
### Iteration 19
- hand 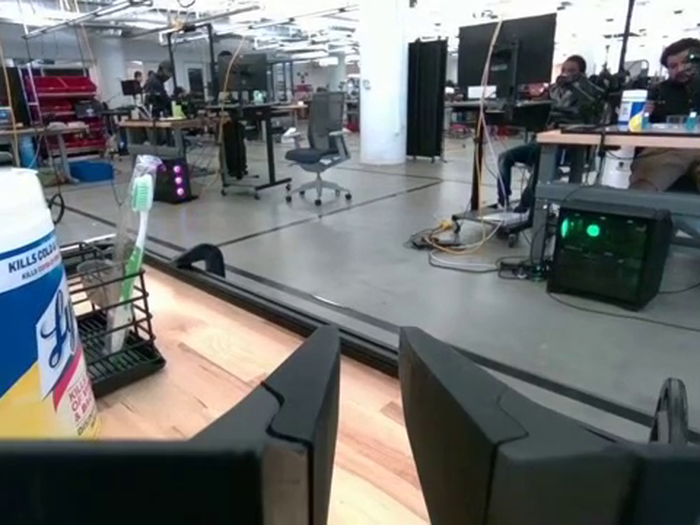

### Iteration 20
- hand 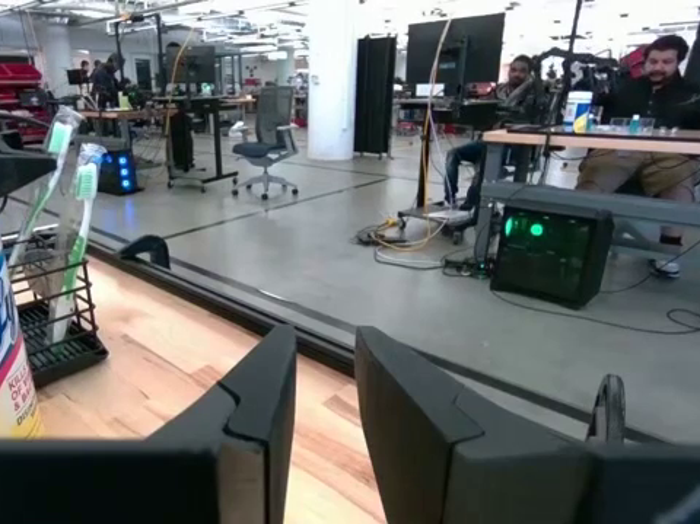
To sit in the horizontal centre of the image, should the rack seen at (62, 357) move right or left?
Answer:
right
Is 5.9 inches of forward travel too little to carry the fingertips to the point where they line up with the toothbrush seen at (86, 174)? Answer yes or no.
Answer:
yes
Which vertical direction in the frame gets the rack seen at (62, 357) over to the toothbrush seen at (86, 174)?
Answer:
up
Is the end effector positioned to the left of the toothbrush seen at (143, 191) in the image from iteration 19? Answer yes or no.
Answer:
no
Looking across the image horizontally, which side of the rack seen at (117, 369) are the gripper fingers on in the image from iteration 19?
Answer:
right
